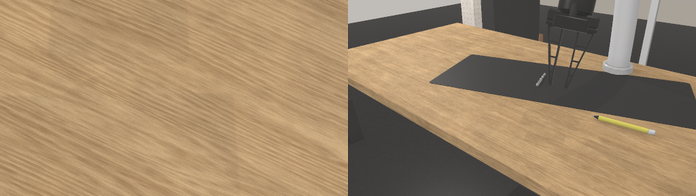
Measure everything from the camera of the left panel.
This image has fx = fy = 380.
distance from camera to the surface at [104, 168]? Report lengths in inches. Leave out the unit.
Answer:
7.5
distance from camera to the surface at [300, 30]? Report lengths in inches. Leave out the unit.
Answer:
9.4
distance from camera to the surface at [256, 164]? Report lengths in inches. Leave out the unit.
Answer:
8.3
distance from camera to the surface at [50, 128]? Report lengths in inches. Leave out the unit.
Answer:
7.4
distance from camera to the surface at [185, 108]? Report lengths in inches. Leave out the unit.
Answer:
8.2
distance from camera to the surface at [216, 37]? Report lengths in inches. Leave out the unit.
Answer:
8.8
